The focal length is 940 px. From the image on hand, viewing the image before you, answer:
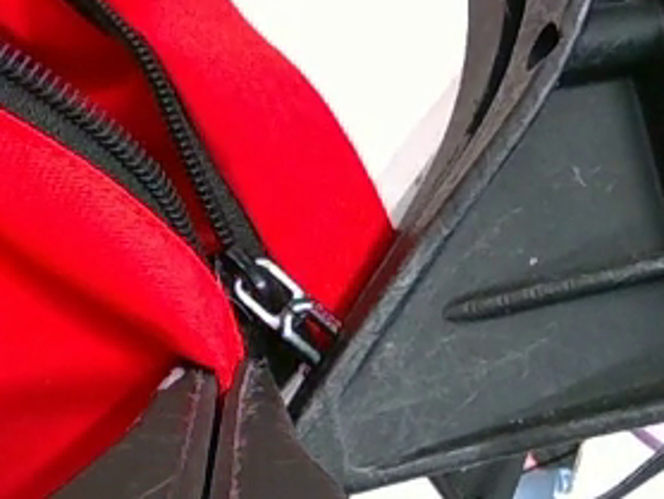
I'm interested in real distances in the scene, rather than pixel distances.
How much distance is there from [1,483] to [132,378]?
27 mm

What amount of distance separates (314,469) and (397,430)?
0.160 ft

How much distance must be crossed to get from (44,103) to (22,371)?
42 mm

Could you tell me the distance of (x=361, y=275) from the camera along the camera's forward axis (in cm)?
16.1

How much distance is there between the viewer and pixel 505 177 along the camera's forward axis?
156 millimetres

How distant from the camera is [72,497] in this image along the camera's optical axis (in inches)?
3.48

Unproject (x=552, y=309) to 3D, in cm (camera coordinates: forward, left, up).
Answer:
(15.5, -3.6, -1.0)

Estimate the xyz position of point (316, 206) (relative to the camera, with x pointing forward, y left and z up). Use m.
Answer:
(0.160, 0.003, 0.007)

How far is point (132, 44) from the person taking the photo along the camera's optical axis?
0.507 feet

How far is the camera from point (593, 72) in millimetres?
161

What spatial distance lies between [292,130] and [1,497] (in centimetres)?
7.7

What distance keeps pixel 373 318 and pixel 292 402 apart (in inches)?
0.72

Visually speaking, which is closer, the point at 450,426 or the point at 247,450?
the point at 247,450

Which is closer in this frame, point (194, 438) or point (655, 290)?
point (194, 438)

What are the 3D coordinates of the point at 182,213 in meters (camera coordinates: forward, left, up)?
(0.148, 0.024, 0.006)

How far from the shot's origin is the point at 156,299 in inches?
5.38

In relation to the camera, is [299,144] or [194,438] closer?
[194,438]

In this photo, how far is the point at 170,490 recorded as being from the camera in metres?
0.09

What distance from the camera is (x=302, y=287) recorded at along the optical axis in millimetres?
155

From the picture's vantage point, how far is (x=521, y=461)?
1.297 ft
